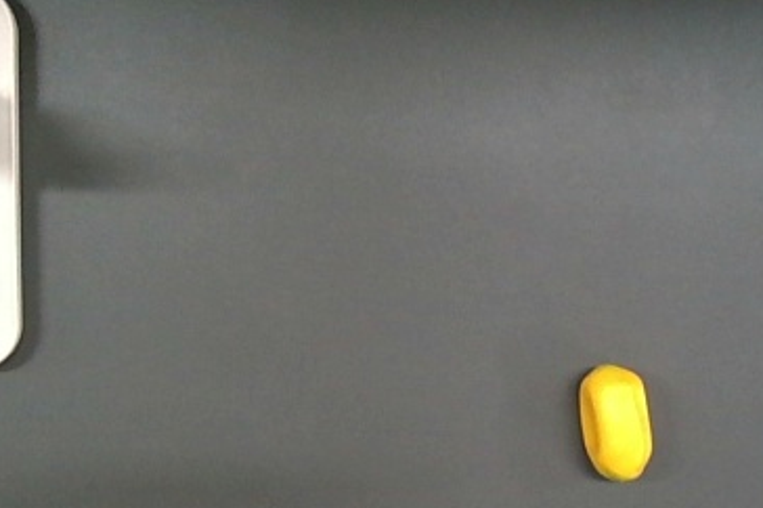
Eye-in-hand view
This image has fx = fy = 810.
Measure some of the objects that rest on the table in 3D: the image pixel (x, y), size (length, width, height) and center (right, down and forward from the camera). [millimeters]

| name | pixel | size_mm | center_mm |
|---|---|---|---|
| yellow oval object | [615, 422] | [77, 44, 47] | [159, 114, 541] |

